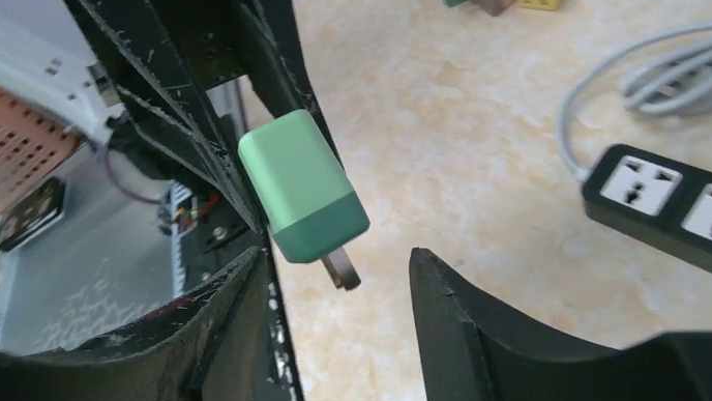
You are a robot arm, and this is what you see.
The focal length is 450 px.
<question>To crop this photo so the green USB charger plug stays in but the black power strip is cut off, which side should I trim from, right or left?</question>
<answer>right</answer>
<question>If the lens is focused on the black power strip, should I tell the photographer to turn the focus nearer or farther to sharpen the green USB charger plug?</question>
<answer>nearer</answer>
<question>Which direction, left or right, would the black power strip need to go to end up on the other side of the green USB charger plug as seen by the camera?</question>
<answer>left</answer>
<question>Cutting a taut straight cable from the camera to each object, which object, the black power strip or the green USB charger plug, gets the shorter cable?</question>
<answer>the green USB charger plug</answer>
